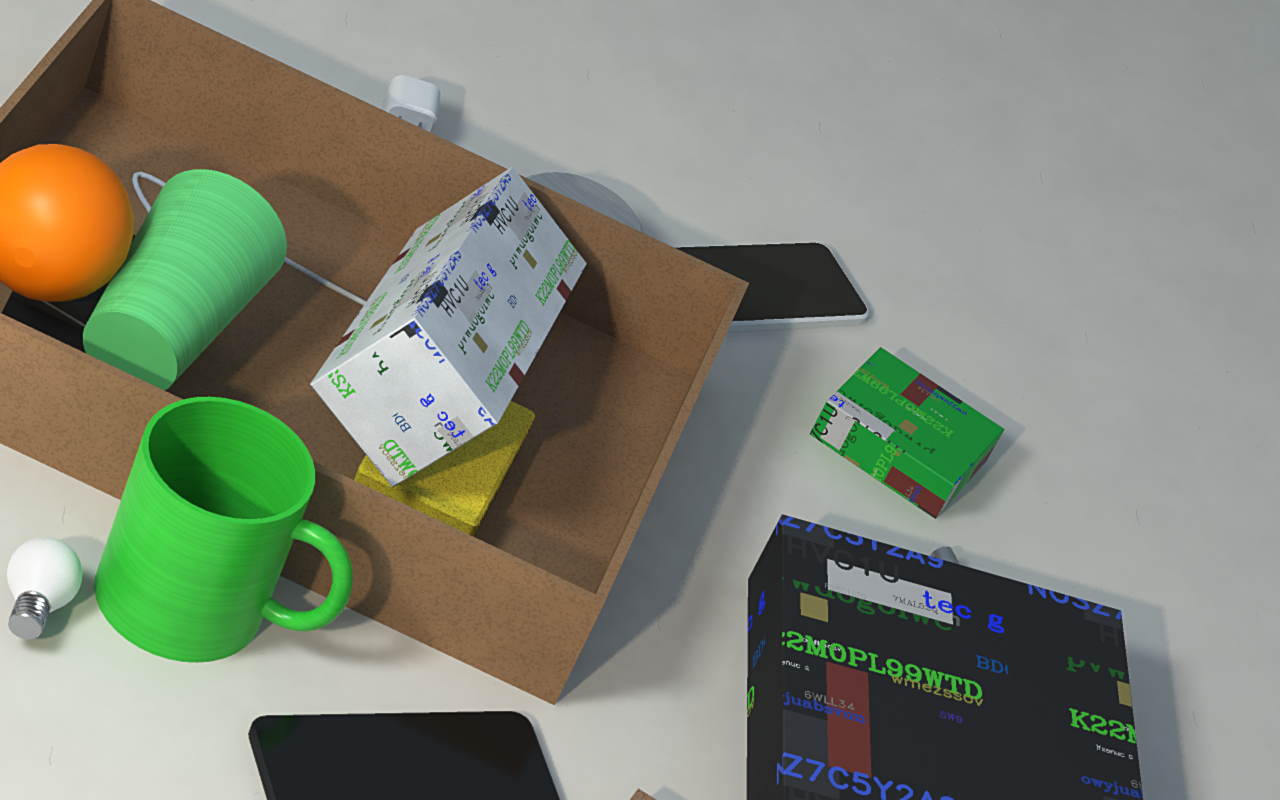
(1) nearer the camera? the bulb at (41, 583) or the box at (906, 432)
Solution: The bulb.
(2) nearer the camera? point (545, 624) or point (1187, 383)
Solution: Point (545, 624).
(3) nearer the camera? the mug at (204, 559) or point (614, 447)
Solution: The mug at (204, 559).
